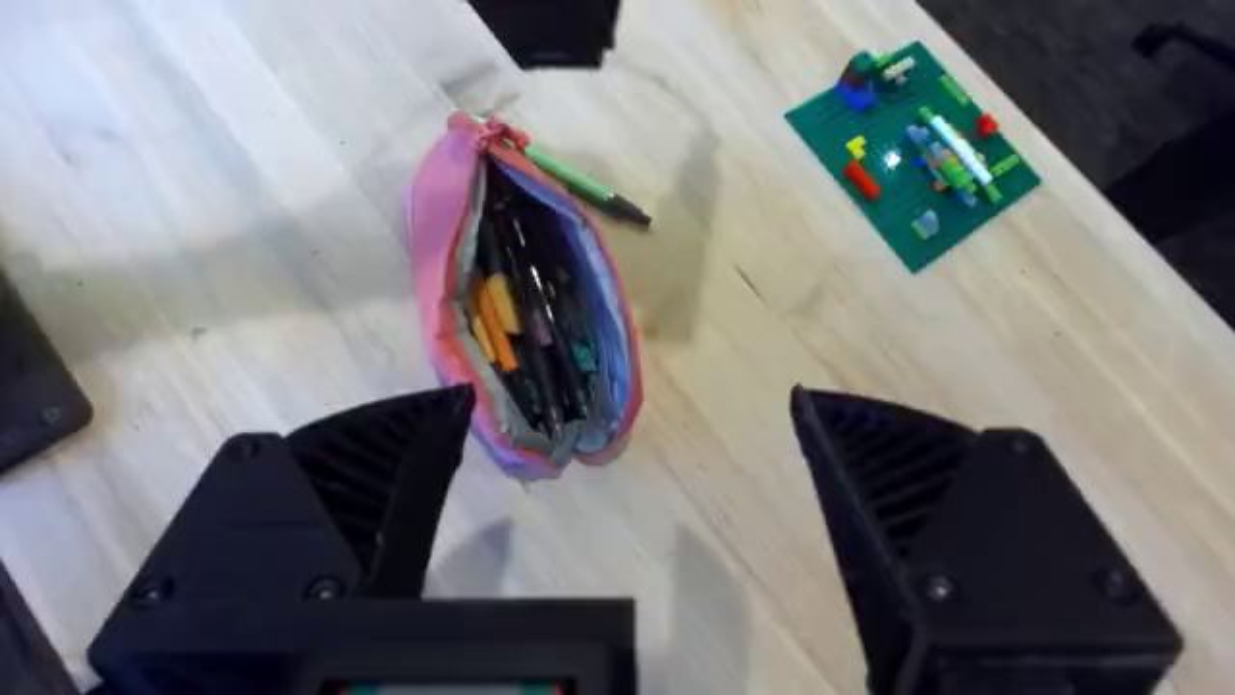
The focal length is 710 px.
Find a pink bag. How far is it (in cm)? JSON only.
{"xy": [533, 456], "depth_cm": 38.5}
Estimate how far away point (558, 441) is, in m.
0.402
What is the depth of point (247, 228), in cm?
45.0
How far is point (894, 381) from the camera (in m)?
0.500
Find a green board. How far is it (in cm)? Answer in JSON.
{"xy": [824, 122], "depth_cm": 56.0}
